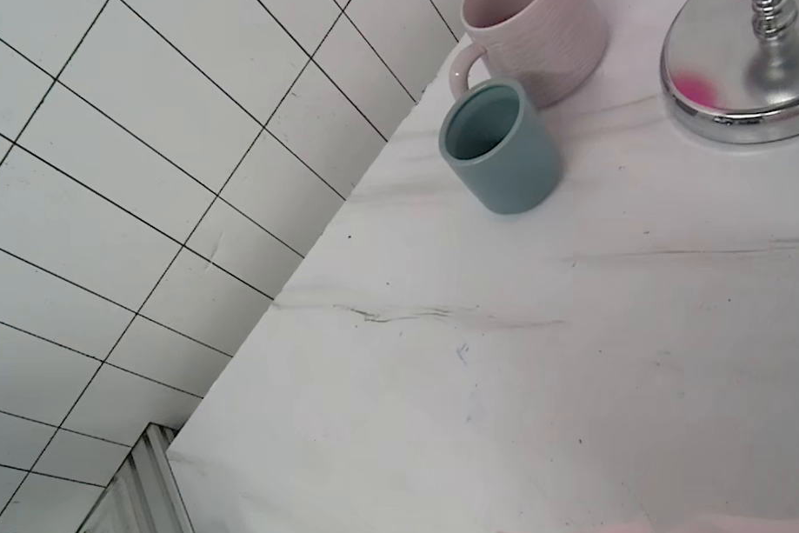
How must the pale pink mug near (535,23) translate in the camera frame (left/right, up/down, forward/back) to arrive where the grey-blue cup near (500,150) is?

3.1 cm to the left, 9.7 cm down, 2.5 cm back.

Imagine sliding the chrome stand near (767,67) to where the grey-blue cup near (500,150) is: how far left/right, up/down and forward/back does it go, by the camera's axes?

16.7 cm to the left, 3.9 cm down, 4.1 cm forward.

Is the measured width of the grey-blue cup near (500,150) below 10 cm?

Yes.

